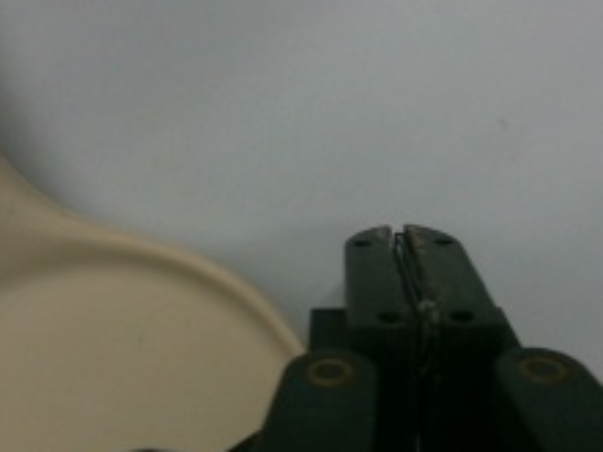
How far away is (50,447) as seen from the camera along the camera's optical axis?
0.100 metres

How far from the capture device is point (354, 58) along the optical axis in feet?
0.370

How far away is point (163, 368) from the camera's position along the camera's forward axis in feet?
0.324

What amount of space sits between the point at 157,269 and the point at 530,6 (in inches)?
3.39

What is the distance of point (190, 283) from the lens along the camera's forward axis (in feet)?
0.316

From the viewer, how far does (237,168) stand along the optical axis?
0.111m

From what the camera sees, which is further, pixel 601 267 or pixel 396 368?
pixel 601 267

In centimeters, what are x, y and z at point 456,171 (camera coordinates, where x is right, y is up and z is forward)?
(3.0, 1.0, 11.1)

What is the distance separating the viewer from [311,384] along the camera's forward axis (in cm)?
7.0

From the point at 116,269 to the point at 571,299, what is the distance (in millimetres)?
82

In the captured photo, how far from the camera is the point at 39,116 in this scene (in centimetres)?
11.1

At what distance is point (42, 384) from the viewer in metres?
0.100

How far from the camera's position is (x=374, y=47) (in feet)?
0.371

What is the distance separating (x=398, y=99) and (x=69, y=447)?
0.274 ft

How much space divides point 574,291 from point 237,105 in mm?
73

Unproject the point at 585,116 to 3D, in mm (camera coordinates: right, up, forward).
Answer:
(56, 21, 112)

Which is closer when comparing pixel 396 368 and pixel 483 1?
pixel 396 368

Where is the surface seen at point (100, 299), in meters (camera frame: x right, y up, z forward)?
(-0.032, -0.012, 0.100)

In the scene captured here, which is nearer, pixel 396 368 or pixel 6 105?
pixel 396 368

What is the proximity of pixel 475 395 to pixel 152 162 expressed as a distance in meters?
0.069

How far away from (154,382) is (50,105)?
0.053 meters
